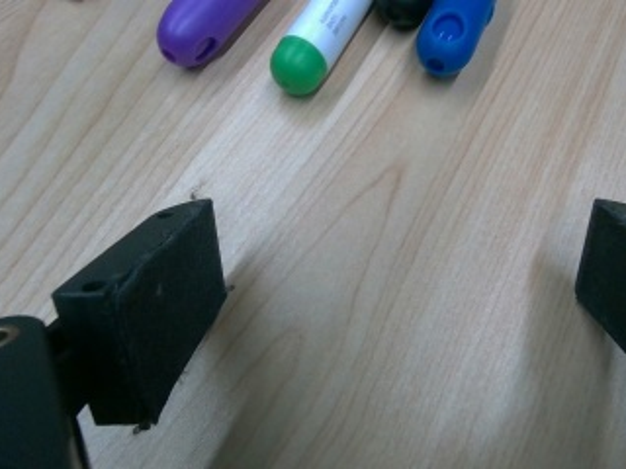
For the purple cap seen at (200,22) to get to the green marker seen at (313,43), it must be dragged across the image to the right.
Since the green cap seen at (298,63) won't move, the purple cap seen at (200,22) must go to the right in the image to meet it.
